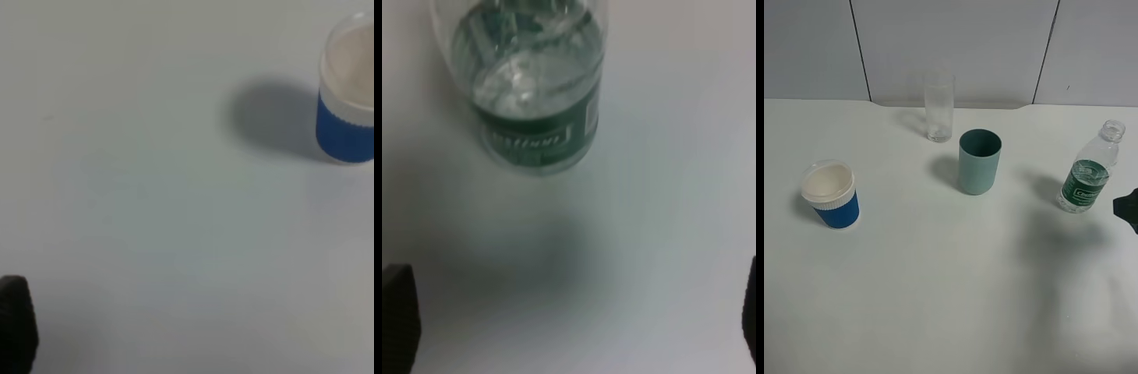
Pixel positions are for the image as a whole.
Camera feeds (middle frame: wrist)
**Horizontal and vertical move so the jaws point at the bottle at (x=534, y=86)? Answer in a sentence.**
Lining the jaws up with the bottle at (x=534, y=86) requires a translation of 13 millimeters left and 43 millimeters up.

**Along the approach axis only, how far from the fingertips to the bottle at (x=534, y=86)? Answer in a sentence.**
For the fingertips to be even with the bottle at (x=534, y=86), the arm must advance 63 millimeters.

